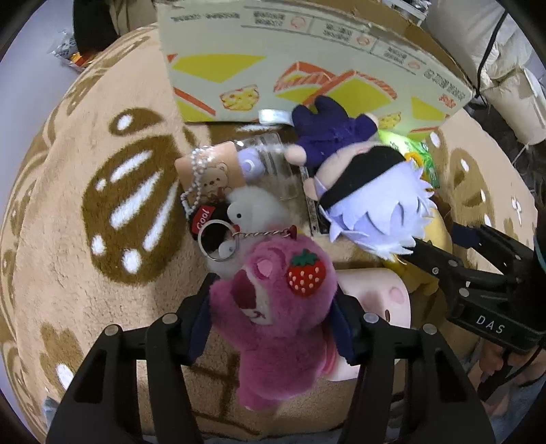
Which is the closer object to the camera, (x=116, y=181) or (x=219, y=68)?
(x=219, y=68)

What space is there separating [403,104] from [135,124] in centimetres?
23.4

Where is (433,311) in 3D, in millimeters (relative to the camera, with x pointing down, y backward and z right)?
(95, -160, 175)

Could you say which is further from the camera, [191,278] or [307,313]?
[191,278]

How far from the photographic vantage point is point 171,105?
0.159 meters

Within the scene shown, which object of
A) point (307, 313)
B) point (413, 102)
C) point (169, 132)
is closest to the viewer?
point (307, 313)

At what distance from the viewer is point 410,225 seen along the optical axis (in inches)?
3.83

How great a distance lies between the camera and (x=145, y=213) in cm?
14.1

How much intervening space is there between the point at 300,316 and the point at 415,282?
118 millimetres

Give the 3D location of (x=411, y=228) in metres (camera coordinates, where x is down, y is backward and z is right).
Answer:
(0.003, -0.098, 0.078)

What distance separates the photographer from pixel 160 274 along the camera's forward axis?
135mm

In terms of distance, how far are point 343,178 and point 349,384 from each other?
0.557ft

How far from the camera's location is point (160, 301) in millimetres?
130

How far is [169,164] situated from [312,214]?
119 mm

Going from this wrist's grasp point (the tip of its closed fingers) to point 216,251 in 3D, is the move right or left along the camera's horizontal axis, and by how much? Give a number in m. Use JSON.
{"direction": "left", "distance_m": 0.030}

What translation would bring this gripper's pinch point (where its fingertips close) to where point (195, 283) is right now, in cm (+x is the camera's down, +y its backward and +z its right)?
(0.7, -0.6, -5.2)

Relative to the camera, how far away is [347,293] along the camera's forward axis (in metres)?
0.113

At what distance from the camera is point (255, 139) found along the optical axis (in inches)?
6.38

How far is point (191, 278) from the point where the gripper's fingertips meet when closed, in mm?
55

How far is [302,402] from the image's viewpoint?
0.125 m

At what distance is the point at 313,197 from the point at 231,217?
4.6 centimetres

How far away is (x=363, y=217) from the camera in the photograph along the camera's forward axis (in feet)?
0.322

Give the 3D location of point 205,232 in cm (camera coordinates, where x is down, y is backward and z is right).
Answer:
(0.5, -11.3, -3.6)

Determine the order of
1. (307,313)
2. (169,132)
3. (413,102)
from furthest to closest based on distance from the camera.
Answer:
(169,132)
(413,102)
(307,313)

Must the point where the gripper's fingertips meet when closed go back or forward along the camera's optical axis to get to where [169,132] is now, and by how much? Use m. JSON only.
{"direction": "forward", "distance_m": 0.024}

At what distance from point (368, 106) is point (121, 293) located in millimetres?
242

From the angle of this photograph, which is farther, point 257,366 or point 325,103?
point 325,103
